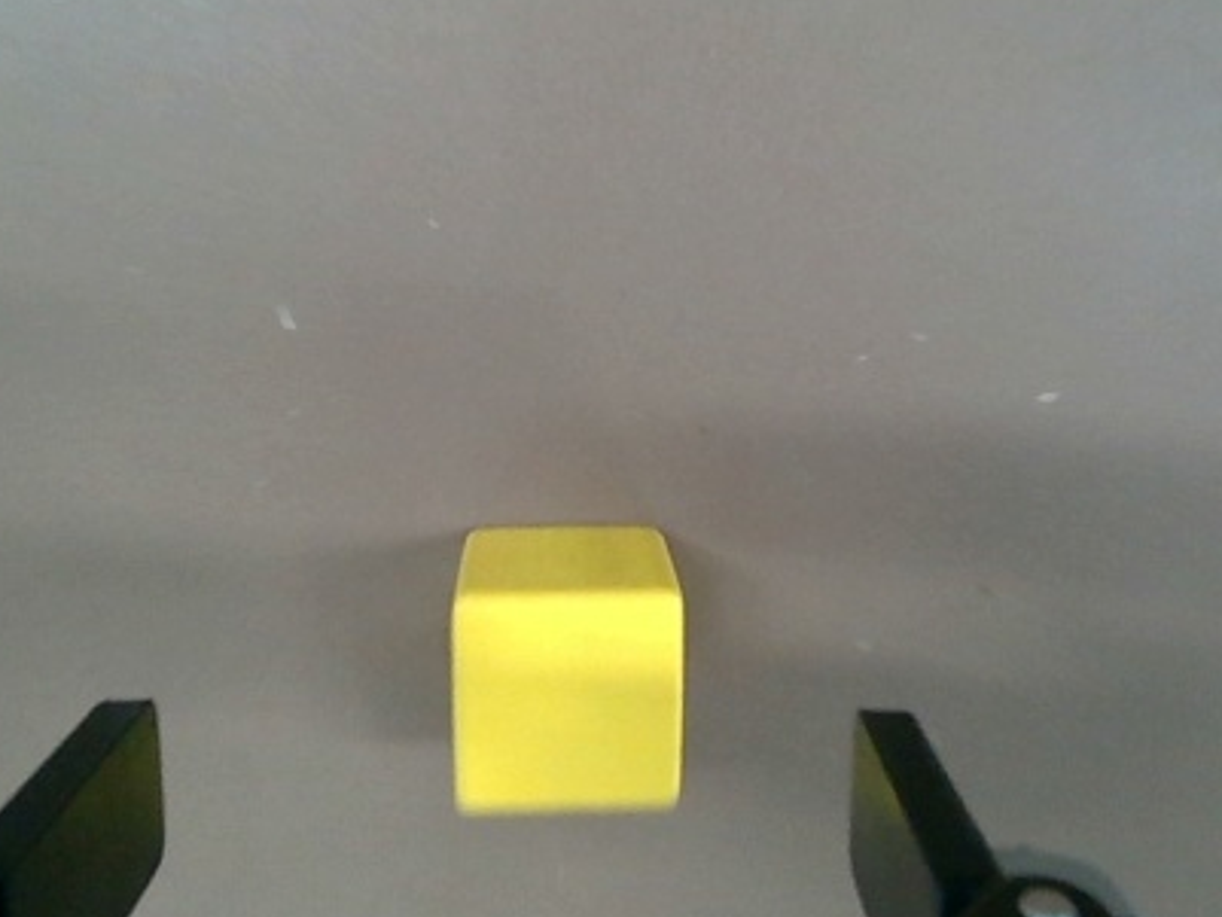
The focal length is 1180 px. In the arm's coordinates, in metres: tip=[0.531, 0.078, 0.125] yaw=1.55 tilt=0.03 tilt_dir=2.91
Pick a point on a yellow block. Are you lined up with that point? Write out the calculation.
Yellow block: pixel (565, 610)
Where the gripper would land: (545, 497)
Gap right in the picture ≈ 0.005 m
Gap up in the picture ≈ -0.010 m
Picture right, in the arm's axes = (cos(yaw), sin(yaw)) = (cos(1.55), sin(1.55)) = (0.021, 1.000)
Picture up, in the arm's axes = (-sin(yaw), cos(yaw)) = (-1.000, 0.021)
Move = gap right × picture right + gap up × picture up = 0.005 × (0.021, 1.000) + (-0.010) × (-1.000, 0.021) = (0.010, 0.005) m
Target = tip + move = (0.531, 0.078) + (0.010, 0.005) = (0.541, 0.083) m
Length of the move = √(0.010² + 0.005²) = 0.011 m
Lined up (within 0.02 m)? 0.011 < 0.02, so yes
